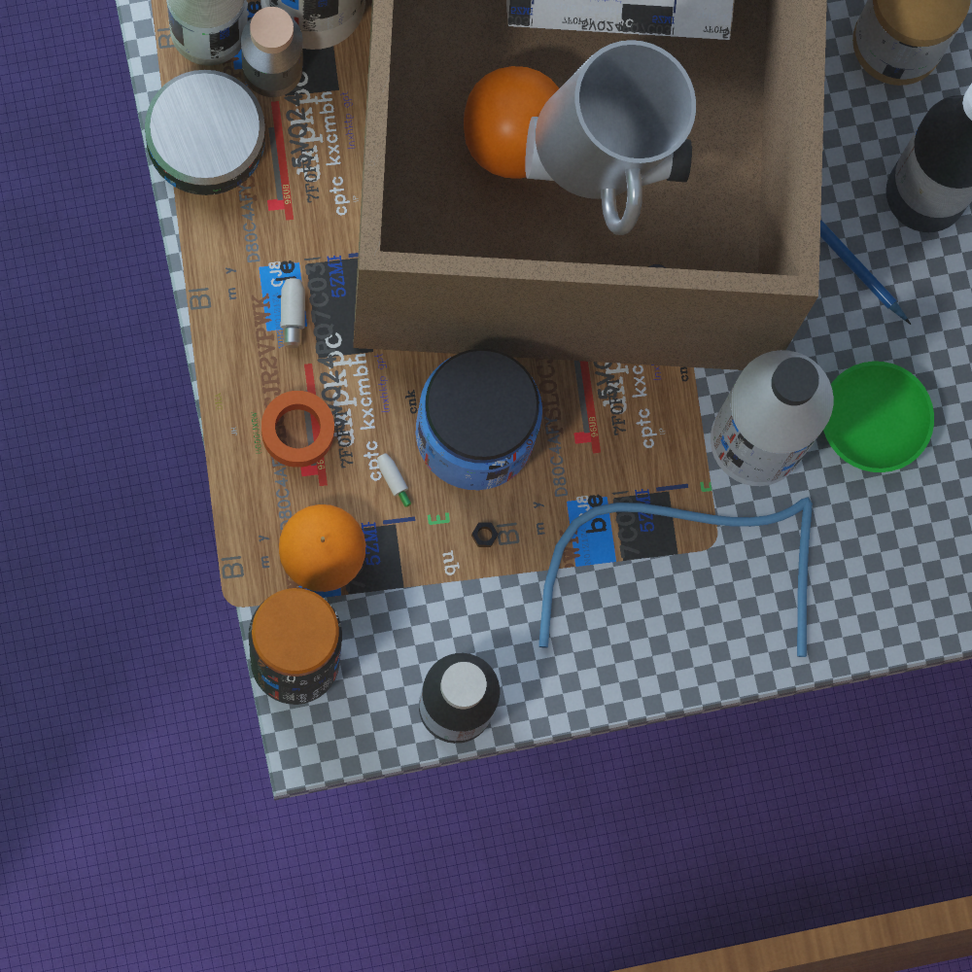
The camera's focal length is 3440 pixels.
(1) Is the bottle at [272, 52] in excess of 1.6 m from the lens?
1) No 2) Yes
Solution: 2
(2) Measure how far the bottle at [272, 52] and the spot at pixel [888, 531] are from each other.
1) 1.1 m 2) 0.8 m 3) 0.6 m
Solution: 3
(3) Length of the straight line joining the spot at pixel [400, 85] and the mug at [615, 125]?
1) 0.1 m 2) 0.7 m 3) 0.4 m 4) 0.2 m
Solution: 4
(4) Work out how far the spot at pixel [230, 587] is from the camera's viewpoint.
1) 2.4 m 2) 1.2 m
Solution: 1
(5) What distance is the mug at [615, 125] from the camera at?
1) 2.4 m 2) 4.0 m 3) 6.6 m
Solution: 1
